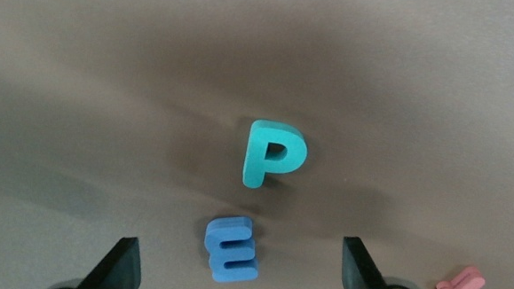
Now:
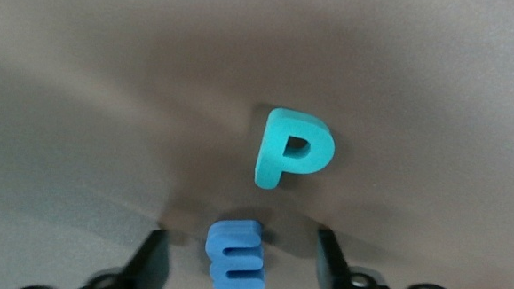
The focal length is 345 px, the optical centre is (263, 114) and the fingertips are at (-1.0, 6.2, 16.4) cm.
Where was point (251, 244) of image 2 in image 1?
[244, 237]
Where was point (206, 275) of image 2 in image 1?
[206, 266]
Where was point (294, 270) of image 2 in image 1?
[283, 258]
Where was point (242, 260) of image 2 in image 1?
[237, 251]
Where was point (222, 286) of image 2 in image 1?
[221, 276]
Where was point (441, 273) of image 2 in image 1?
[411, 252]
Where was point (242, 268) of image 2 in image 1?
[238, 258]
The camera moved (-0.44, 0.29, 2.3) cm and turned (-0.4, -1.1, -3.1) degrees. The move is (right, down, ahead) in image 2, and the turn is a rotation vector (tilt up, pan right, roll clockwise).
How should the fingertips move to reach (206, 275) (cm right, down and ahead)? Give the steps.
Match in image 1: (206, 266)
Lens distortion: small
Without the rotation = (206, 266) rotated by (0.4, 1.1, 3.1) degrees = (205, 260)
Shift in y = 260 - 275 = -15 px
Pixels from centre = 260 - 114 = 146 px
Depth = (focal length * move down - pixels from centre * move ahead) / shift = (345 * 0.29 - 146 * 2.3) / (-15) = (100.05 - 335.8) / (-15) = -235.75 / (-15) = 15.7 cm
Right of the camera = (x - centre x) * depth / focal length = (206 - 263) * 15.7 / 345 = -2.6 cm
Down from the camera = (y - centre y) * depth / focal length = (275 - 114) * 15.7 / 345 = 7.3 cm
From the fingertips = (right, down, depth) - fingertips = (-2.6, 7.3, 15.7) - (-1.0, 6.2, 16.4) = (-1.6, 1.1, -0.7) cm
Between the fingers? maybe
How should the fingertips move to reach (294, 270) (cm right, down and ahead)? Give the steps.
Match in image 1: (283, 258)
Lens distortion: small
Without the rotation = (283, 258) rotated by (0.4, 1.1, 3.1) degrees = (282, 256)
Shift in y = 256 - 270 = -14 px
Pixels from centre = 256 - 114 = 142 px
Depth = (focal length * move down - pixels from centre * move ahead) / shift = (345 * 0.29 - 142 * 2.3) / (-14) = (100.05 - 326.6) / (-14) = -226.55 / (-14) = 16.2 cm
Right of the camera = (x - centre x) * depth / focal length = (294 - 263) * 16.2 / 345 = 1.5 cm
Down from the camera = (y - centre y) * depth / focal length = (270 - 114) * 16.2 / 345 = 7.3 cm
From the fingertips = (right, down, depth) - fingertips = (1.5, 7.3, 16.2) - (-1.0, 6.2, 16.4) = (2.5, 1.1, -0.2) cm
Between the fingers? maybe
